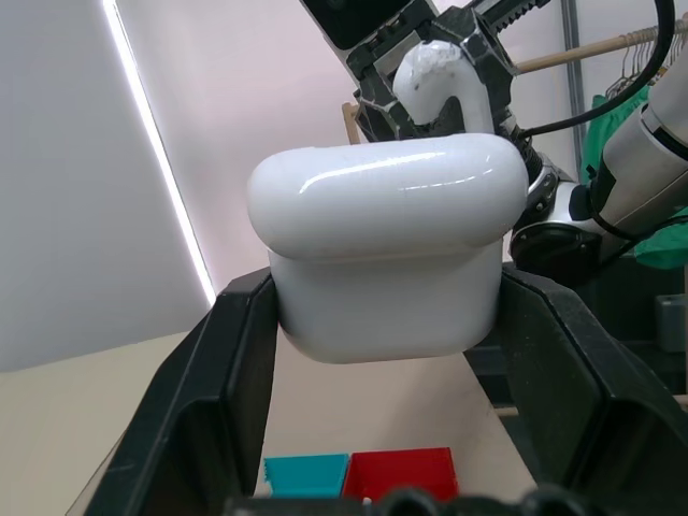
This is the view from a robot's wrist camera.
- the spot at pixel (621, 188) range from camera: 28.3cm
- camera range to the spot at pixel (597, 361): 6.2cm
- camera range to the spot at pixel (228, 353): 6.7cm
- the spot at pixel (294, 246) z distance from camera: 7.7cm
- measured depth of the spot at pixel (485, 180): 7.3cm
